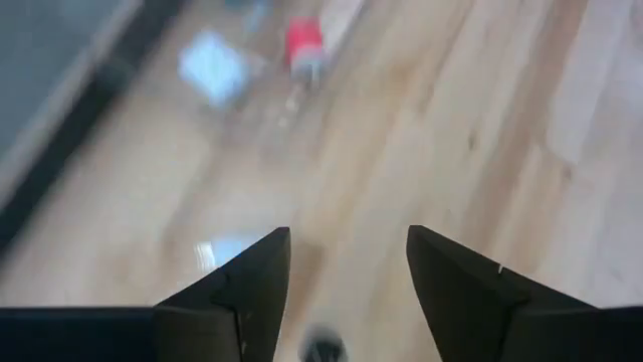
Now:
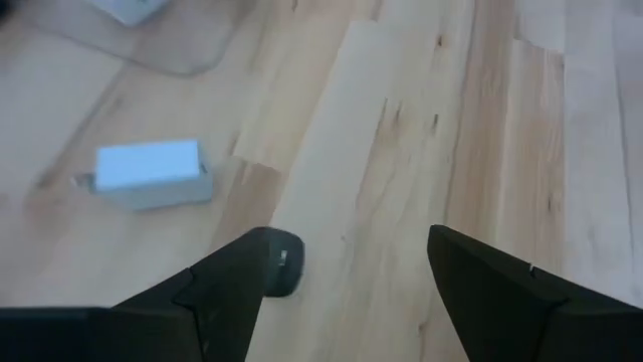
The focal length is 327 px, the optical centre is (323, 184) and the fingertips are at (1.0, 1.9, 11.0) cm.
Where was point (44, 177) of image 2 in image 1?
[165, 239]
